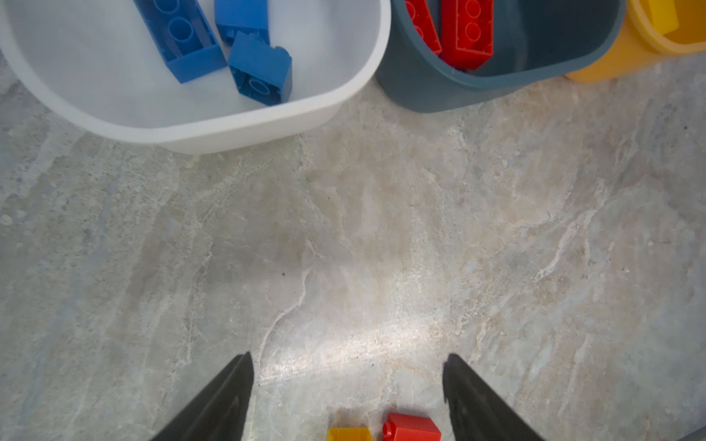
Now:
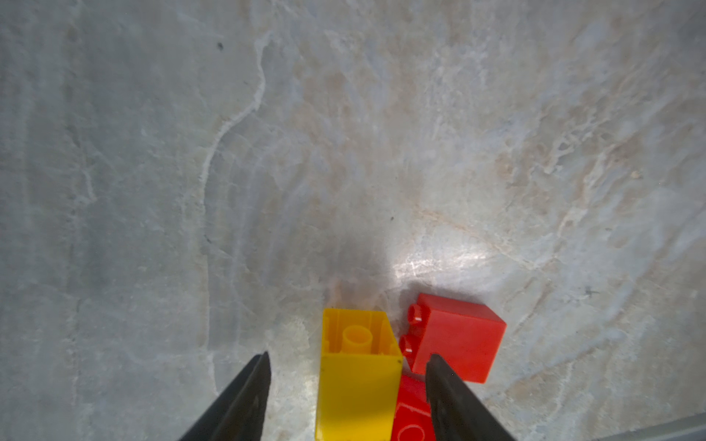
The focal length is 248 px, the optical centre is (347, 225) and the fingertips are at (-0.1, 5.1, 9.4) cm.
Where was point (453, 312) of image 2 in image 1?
[409, 427]
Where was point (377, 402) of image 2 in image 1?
out of view
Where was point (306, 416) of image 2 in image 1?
out of view
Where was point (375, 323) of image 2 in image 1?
[362, 438]
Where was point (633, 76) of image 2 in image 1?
[492, 284]
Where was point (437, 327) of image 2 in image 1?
[400, 439]
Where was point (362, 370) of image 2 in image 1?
out of view
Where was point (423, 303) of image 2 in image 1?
[391, 421]
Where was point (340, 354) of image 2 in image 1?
out of view
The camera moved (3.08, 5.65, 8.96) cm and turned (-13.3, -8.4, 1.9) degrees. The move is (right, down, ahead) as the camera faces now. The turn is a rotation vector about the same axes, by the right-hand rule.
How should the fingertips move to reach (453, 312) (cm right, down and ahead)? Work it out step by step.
In image 1: (409, 427)
Lens distortion: small, but non-square pixels can throw off triangulation
Depth by eye ~ 11.3 cm
Right of the camera ~ 4.8 cm
Down from the camera ~ 3.7 cm
Offset = (right, down, depth) - fingertips = (4.8, 3.7, 11.3) - (-0.1, 5.1, 9.4) = (4.9, -1.4, 1.9) cm
Between the fingers? no
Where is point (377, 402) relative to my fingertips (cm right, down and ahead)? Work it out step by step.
In image 1: out of view, so can't triangulate
Depth by eye ~ 9.9 cm
Right of the camera ~ 1.2 cm
Down from the camera ~ 6.6 cm
Offset = (right, down, depth) - fingertips = (1.2, 6.6, 9.9) - (-0.1, 5.1, 9.4) = (1.3, 1.5, 0.5) cm
Between the fingers? maybe
